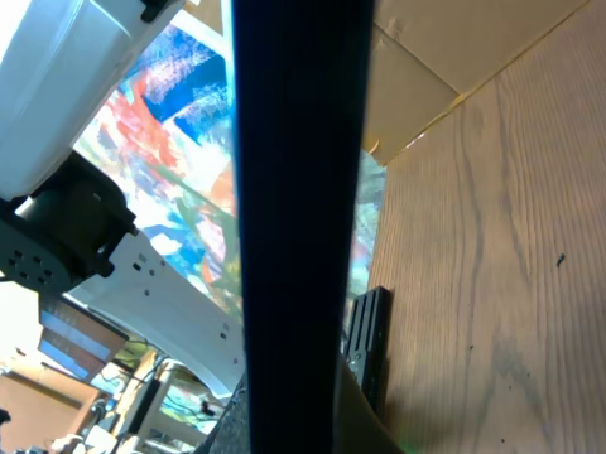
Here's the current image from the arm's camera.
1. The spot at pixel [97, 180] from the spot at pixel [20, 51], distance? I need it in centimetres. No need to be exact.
14
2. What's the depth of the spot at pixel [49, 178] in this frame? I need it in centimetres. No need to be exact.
31
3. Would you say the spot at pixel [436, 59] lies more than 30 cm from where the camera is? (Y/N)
Y
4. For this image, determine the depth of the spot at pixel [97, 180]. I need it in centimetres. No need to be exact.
34
